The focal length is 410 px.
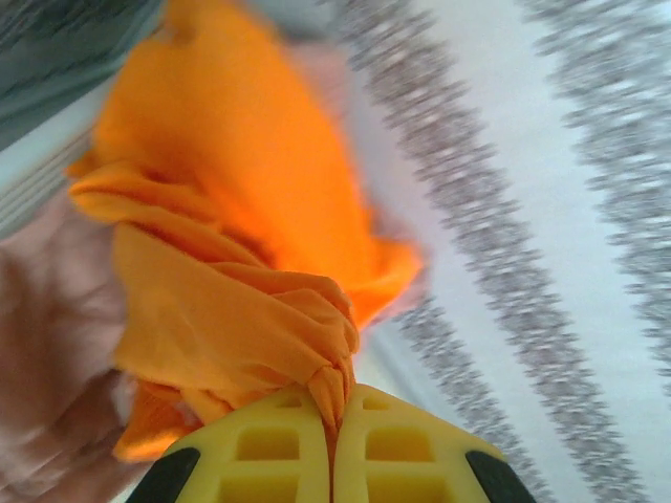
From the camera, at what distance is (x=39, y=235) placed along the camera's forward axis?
27.1 cm

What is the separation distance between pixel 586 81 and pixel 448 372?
1.334 ft

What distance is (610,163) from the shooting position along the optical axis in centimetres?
32.3

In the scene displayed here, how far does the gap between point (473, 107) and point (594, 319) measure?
25.6cm

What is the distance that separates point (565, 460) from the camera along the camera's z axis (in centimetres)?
59.0

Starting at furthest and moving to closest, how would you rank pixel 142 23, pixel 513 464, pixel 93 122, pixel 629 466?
pixel 513 464, pixel 629 466, pixel 142 23, pixel 93 122

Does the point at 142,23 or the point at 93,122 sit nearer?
the point at 93,122

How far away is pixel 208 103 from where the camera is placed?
0.815 feet

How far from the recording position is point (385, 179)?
0.423m

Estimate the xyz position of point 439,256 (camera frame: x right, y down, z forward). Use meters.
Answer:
(0.123, 0.001, 0.455)

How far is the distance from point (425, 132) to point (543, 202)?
0.403ft

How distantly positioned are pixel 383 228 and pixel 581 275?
0.655ft

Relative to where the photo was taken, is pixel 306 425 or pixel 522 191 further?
pixel 522 191

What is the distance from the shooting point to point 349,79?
0.371 m

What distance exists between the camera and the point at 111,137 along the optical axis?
24.2cm

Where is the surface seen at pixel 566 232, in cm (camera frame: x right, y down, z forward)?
(21.7, -2.1, 37.4)

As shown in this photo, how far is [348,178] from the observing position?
0.338 meters

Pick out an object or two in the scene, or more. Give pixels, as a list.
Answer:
- bright orange shorts [242, 263]
